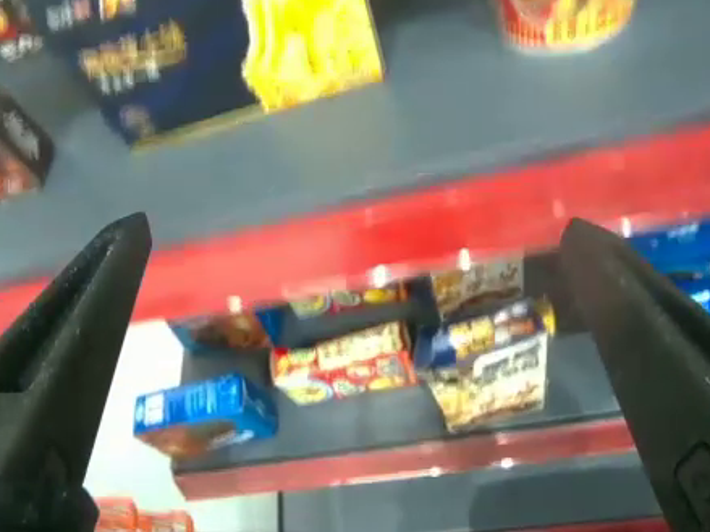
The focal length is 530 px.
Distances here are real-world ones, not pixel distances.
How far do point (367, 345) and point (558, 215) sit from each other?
1.111 ft

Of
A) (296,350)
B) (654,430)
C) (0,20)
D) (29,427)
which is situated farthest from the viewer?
(296,350)

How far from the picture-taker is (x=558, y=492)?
0.734m

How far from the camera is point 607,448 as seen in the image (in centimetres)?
57.3

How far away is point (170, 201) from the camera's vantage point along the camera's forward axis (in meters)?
0.283

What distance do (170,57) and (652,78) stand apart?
0.236 metres

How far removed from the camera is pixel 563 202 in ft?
0.813

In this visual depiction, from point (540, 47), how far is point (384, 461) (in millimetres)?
463

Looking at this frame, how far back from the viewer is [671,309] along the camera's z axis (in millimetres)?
95

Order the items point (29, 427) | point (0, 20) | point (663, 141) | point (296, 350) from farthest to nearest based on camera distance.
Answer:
point (296, 350)
point (0, 20)
point (663, 141)
point (29, 427)

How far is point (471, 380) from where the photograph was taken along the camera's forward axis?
49.3cm

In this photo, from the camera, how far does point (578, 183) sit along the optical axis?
24.4 cm

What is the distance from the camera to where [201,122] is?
0.995 ft

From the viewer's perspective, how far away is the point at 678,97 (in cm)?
23.9

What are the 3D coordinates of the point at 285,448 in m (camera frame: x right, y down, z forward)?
(-0.081, 0.209, 0.600)

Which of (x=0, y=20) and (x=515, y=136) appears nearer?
(x=515, y=136)

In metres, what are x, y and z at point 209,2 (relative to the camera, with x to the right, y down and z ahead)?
(-0.072, -0.130, 0.251)

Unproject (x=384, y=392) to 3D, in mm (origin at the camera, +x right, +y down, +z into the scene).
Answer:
(32, 144, 607)

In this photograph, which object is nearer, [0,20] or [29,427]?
[29,427]

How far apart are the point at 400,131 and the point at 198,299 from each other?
139 millimetres

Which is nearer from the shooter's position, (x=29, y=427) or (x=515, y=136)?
(x=29, y=427)

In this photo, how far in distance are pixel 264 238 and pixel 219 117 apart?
3.54 inches

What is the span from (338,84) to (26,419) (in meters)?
0.259
